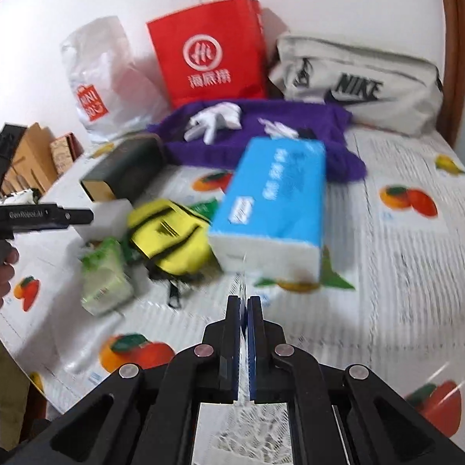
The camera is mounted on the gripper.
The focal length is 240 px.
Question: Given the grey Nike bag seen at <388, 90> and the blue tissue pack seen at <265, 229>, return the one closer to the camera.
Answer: the blue tissue pack

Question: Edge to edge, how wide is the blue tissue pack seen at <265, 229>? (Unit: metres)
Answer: 0.083 metres

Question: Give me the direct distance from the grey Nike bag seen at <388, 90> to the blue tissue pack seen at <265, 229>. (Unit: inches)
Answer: 15.5 inches

